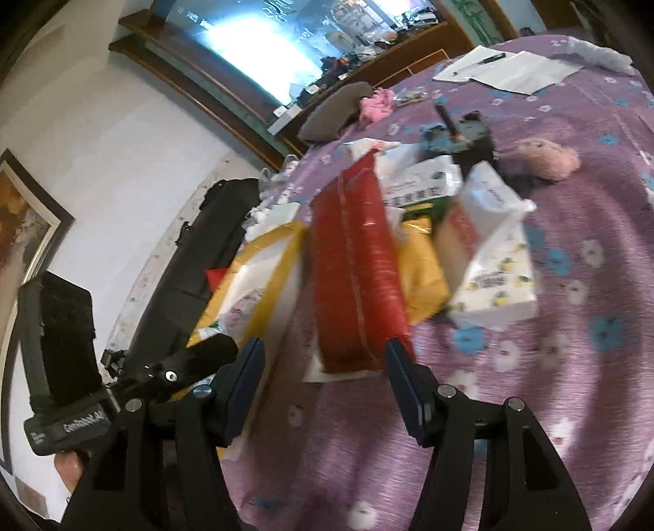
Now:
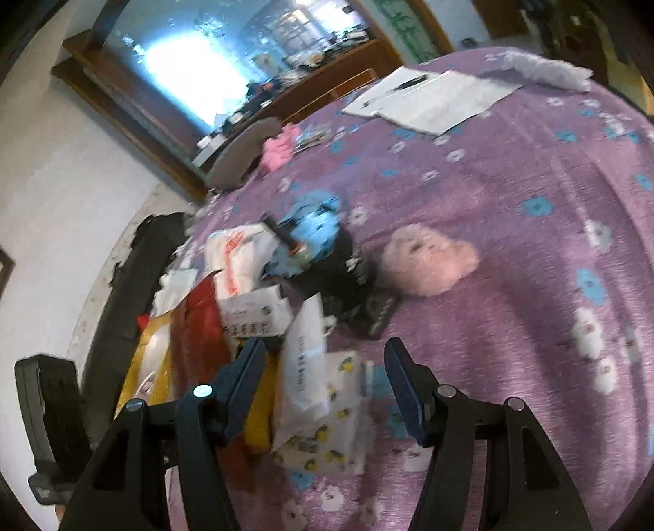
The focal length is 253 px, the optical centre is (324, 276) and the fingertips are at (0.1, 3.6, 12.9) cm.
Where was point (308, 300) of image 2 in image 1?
[477, 165]
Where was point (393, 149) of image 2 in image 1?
[493, 103]
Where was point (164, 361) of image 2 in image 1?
[277, 267]
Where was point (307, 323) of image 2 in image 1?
[487, 176]
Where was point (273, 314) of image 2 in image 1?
[446, 177]
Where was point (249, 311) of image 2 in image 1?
[417, 181]
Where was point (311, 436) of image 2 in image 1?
[497, 270]
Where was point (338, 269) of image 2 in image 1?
[487, 155]
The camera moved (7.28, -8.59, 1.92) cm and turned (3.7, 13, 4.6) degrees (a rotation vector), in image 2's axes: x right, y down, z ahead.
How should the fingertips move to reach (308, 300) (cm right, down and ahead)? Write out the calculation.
Match in image 1: (477, 165)
Lens distortion: too large to triangulate
Depth ≈ 13.9 cm
Right of the camera = (x - centre x) × depth / focal length = (308 - 324) × 13.9 / 253 = -0.9 cm
Down from the camera = (y - centre y) × depth / focal length = (300 - 276) × 13.9 / 253 = 1.3 cm
From the fingertips = (right, down, depth) - fingertips = (-0.9, 1.3, 13.9) - (0.1, 3.6, 12.9) = (-1.0, -2.3, 1.0) cm
Would the fingertips close on that exact spot? no
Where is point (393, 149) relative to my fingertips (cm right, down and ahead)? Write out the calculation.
Match in image 1: (493, 103)
Lens distortion: too large to triangulate
Depth ≈ 26.1 cm
Right of the camera ≈ 8.0 cm
Down from the camera ≈ -14.8 cm
From the fingertips = (right, down, depth) - fingertips = (8.0, -14.8, 26.1) - (0.1, 3.6, 12.9) = (7.9, -18.4, 13.2) cm
Would the fingertips close on that exact spot? no
